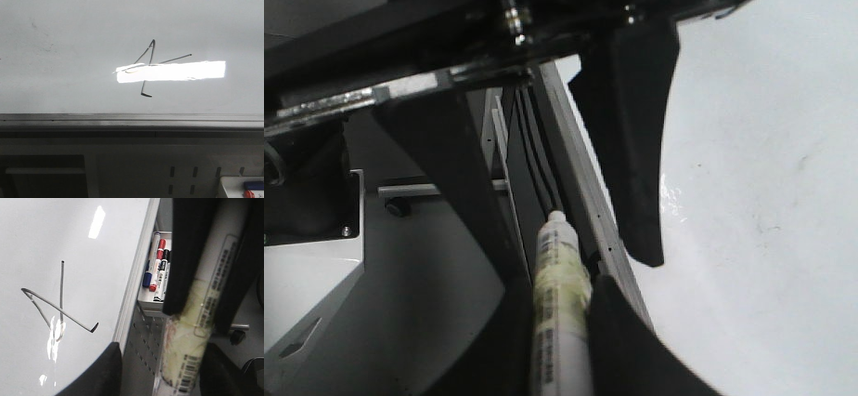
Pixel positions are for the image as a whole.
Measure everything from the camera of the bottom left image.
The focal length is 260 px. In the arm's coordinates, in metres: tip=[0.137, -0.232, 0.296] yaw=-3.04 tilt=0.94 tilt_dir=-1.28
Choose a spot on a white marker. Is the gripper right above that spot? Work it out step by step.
White marker: at (203, 324)
Spot straight below the gripper: (161, 360)
Gap right in the picture ≈ 0.021 m
Gap up in the picture ≈ 0.008 m
Picture right, in the arm's axes = (cos(yaw), sin(yaw)) = (cos(-3.04), sin(-3.04)) = (-0.995, -0.101)
Picture up, in the arm's axes = (-sin(yaw), cos(yaw)) = (0.101, -0.995)
Move = gap right · picture right + gap up · picture up = 0.021 · (-0.995, -0.101) + 0.008 · (0.101, -0.995) = (-0.020, -0.010) m
New position = tip + move = (0.137, -0.232) + (-0.020, -0.010) = (0.117, -0.242) m
Distance to move = √((-0.020)² + (-0.010)²) = 0.022 m
Lined up (within 0.02 m)? 0.022 ≥ 0.02, so no
